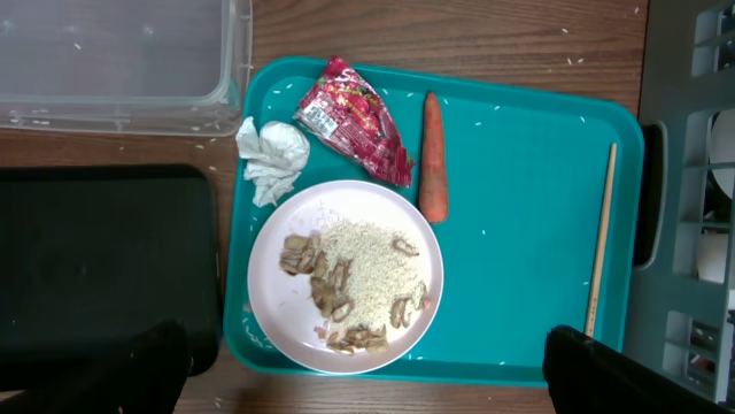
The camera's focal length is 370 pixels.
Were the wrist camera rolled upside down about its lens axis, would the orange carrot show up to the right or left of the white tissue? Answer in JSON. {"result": "left"}
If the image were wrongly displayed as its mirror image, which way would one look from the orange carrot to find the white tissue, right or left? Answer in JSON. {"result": "right"}
